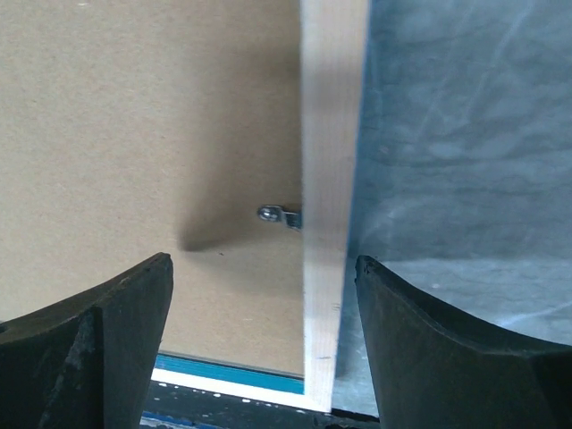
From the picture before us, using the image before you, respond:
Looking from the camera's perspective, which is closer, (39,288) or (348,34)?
(348,34)

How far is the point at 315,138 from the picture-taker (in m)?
0.113

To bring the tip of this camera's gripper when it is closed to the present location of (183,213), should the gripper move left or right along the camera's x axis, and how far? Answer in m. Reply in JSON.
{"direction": "left", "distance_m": 0.033}

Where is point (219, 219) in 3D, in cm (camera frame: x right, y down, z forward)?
(-2.7, 0.2, 15.5)

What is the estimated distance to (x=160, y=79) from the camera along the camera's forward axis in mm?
120

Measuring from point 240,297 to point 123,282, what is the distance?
0.085 metres

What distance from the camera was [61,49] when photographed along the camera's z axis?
12.0 cm

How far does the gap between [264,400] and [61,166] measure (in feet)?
0.627

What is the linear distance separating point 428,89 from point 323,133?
3.1 cm

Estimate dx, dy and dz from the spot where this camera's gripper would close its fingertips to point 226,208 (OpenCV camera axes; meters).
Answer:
(-0.014, -0.020, 0.001)

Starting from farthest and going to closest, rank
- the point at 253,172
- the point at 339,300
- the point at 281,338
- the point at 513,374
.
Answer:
the point at 281,338 > the point at 339,300 > the point at 253,172 > the point at 513,374

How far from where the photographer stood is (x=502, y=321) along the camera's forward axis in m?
0.165

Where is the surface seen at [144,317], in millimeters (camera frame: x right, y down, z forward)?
(-42, 31, 115)

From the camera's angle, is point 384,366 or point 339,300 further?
point 339,300

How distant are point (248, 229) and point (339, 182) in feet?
0.161

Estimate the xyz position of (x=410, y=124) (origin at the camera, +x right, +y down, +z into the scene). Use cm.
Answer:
(3.7, -2.7, 11.6)

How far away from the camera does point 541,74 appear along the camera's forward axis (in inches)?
3.96

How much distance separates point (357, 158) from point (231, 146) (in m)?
0.043

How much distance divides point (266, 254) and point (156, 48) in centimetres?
8.7

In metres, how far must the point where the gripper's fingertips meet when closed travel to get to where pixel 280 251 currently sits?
0.013

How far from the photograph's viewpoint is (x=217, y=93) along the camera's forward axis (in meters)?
0.120

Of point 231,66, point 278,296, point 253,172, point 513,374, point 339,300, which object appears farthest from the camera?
point 278,296

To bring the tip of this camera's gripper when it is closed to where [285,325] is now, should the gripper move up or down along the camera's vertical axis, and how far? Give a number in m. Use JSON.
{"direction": "down", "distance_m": 0.038}

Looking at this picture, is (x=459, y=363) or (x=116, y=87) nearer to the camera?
(x=459, y=363)

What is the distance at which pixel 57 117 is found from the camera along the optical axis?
13.8 centimetres

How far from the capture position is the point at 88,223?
0.567 ft

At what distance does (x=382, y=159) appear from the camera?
0.125m
